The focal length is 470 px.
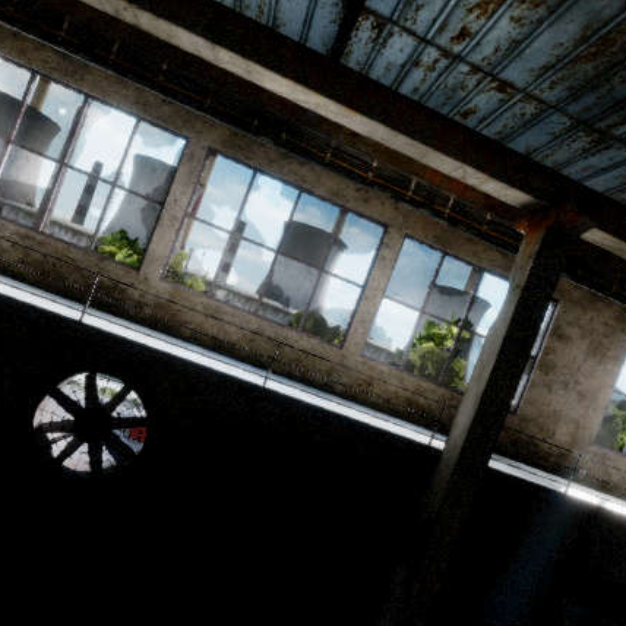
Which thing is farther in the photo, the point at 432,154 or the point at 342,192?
the point at 342,192

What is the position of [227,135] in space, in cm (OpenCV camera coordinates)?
(-160, -323, 893)

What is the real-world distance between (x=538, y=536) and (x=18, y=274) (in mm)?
11713

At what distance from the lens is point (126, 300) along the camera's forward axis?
337 inches

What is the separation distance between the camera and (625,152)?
7.88 m

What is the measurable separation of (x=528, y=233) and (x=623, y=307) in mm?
5057

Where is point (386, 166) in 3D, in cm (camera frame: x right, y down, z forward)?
(142, -280, 936)

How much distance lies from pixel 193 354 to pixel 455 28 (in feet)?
19.4

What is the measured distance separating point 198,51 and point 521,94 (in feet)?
15.8

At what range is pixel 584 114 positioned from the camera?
740 cm

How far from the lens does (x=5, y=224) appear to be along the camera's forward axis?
27.0 feet

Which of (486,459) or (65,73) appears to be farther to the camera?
(65,73)

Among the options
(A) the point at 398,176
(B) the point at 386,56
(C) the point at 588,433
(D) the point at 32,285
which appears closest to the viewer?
(B) the point at 386,56

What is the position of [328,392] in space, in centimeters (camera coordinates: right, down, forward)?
(29, 162, 920)

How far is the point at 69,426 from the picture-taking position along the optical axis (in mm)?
8354

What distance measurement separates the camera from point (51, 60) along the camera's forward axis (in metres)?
8.43

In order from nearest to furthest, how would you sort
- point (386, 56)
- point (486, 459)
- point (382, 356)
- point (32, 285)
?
point (486, 459), point (386, 56), point (32, 285), point (382, 356)

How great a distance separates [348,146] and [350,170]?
440mm

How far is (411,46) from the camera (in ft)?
24.2

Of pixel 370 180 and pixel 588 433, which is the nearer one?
pixel 370 180

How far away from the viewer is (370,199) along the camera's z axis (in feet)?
30.8

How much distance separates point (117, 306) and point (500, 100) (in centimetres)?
736

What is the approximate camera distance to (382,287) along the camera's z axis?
9.41m
